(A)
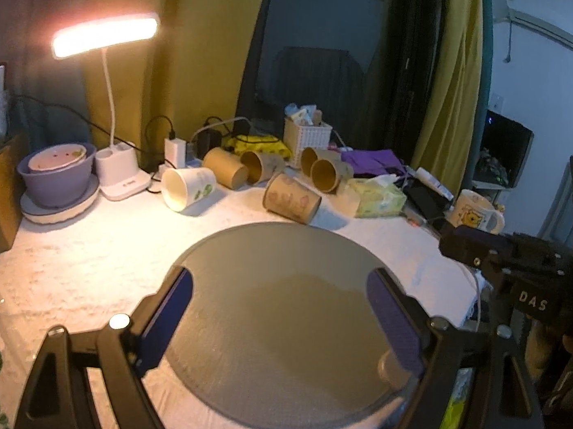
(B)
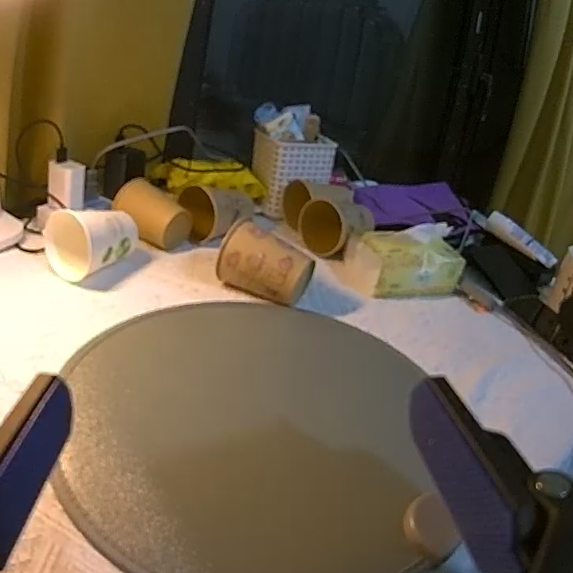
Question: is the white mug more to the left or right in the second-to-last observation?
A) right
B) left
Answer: A

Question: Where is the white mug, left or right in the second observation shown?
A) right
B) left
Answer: B

